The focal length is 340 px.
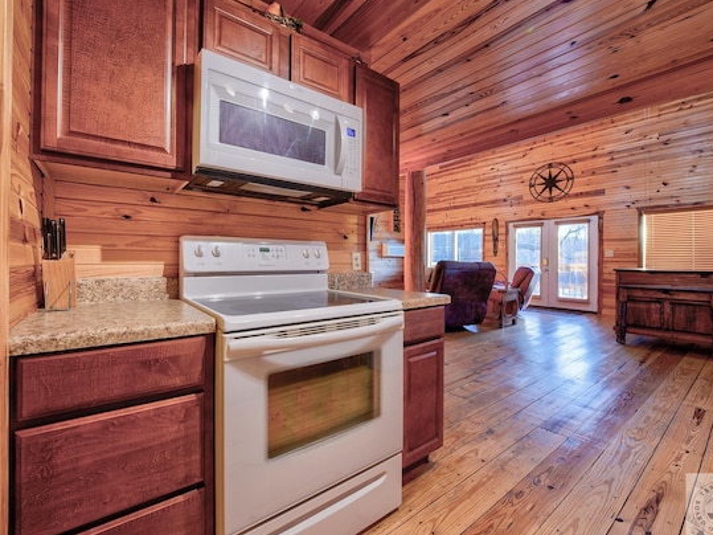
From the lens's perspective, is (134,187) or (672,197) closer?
(134,187)

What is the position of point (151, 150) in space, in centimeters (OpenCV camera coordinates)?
(-78, -44, 122)

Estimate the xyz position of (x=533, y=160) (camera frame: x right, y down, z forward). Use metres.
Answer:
(3.58, -2.18, 7.04)

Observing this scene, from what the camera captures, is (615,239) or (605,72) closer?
(605,72)

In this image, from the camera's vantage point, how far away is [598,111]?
3.01m

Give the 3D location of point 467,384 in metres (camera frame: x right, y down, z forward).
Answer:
(0.91, 0.97, 2.88)

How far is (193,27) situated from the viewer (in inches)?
51.4

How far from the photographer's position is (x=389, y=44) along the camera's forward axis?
2245 mm

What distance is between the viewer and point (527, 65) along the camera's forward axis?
2422 millimetres

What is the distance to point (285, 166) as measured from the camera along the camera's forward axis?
1.41 metres

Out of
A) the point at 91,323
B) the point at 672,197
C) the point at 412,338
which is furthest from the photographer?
the point at 672,197

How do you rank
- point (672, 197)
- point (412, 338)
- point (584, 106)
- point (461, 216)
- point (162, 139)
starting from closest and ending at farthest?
point (162, 139) < point (412, 338) < point (584, 106) < point (672, 197) < point (461, 216)

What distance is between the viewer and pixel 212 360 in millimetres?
1007

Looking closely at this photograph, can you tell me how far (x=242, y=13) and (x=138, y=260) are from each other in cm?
118

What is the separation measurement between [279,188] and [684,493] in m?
2.26

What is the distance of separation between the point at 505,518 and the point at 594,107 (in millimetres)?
3164

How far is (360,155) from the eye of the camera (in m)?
1.68

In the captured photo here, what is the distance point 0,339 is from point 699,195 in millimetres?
7632

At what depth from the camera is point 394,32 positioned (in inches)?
83.7

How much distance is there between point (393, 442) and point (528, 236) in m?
6.85

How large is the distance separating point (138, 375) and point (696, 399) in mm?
3630

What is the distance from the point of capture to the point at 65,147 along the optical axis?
1056 millimetres

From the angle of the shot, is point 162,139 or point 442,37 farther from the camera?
point 442,37
